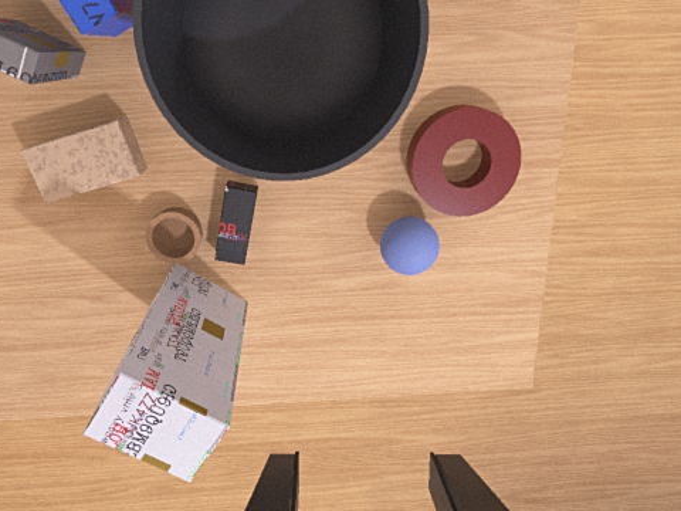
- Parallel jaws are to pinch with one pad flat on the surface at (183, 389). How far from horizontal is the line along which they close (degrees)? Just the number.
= 0
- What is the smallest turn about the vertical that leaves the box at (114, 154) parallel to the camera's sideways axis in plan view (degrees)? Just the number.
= 15
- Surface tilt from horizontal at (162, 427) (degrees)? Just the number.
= 0
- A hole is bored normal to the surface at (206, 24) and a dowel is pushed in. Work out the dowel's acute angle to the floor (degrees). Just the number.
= 90
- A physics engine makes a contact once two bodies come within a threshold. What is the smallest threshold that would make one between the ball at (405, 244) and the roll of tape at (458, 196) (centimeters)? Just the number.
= 1.0
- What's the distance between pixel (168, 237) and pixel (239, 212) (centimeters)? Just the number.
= 5.8
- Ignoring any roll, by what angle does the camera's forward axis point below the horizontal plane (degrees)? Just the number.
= 68
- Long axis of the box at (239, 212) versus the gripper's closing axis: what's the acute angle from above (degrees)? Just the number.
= 78
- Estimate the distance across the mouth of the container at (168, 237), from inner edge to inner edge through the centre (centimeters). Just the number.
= 2.8
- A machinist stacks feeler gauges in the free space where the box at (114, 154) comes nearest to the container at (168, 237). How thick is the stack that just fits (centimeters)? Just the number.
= 2.8
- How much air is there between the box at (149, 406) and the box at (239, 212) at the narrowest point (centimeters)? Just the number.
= 2.3
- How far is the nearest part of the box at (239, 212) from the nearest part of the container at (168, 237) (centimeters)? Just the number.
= 1.1
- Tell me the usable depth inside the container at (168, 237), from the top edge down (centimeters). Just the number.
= 1.5
